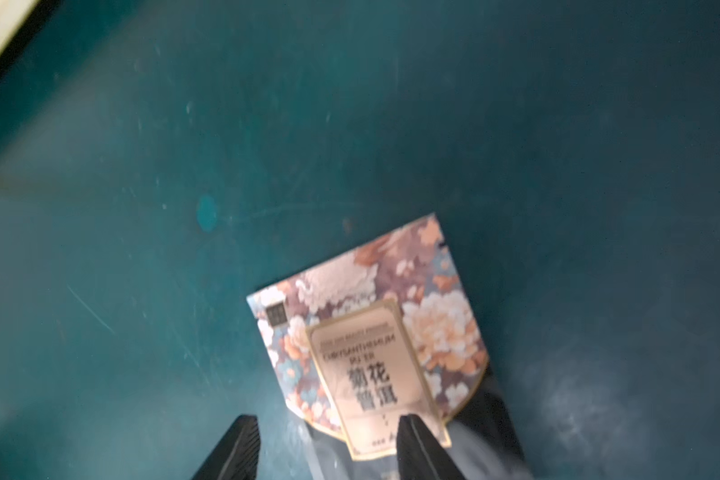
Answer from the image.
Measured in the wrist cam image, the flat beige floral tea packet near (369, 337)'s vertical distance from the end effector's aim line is 1.6 centimetres up.
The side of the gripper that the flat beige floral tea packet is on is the right.
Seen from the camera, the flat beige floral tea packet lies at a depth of 11.2 centimetres.
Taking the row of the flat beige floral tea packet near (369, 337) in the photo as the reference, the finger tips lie below it.
